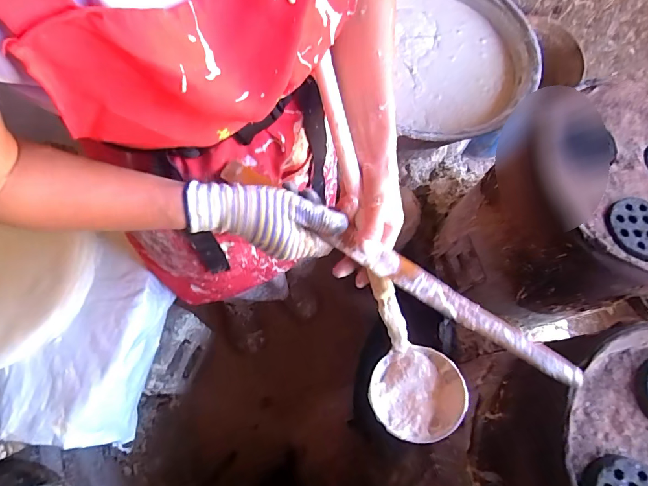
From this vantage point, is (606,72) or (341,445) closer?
(341,445)

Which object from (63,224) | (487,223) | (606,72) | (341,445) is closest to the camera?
(63,224)

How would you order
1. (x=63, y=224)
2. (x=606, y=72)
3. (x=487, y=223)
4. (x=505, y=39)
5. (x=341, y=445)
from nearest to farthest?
(x=63, y=224) < (x=487, y=223) < (x=505, y=39) < (x=341, y=445) < (x=606, y=72)

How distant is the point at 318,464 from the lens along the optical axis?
3.937 feet

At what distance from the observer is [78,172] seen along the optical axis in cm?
35.7

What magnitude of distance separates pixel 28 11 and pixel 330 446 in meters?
1.273

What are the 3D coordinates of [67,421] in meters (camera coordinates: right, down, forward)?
(-0.404, 0.281, 0.631)

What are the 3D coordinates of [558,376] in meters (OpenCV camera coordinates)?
(0.238, 0.135, 0.414)

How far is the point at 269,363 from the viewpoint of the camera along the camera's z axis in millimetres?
1280

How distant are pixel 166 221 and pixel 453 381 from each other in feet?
1.090

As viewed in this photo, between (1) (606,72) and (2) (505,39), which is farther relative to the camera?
(1) (606,72)

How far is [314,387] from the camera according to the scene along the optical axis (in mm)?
1274

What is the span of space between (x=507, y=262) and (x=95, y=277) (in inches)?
30.67

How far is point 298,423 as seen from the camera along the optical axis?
1243mm

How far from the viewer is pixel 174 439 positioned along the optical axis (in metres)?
1.195

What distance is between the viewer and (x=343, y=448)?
122.3cm

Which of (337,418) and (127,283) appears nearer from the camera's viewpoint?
(127,283)

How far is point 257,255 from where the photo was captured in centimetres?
69.7

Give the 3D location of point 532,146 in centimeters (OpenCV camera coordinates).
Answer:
(37.4, -17.2, 73.1)

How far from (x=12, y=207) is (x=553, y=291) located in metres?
0.872

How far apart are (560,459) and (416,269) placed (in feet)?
1.123

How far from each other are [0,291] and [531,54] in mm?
1278

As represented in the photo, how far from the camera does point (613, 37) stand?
59.46 inches
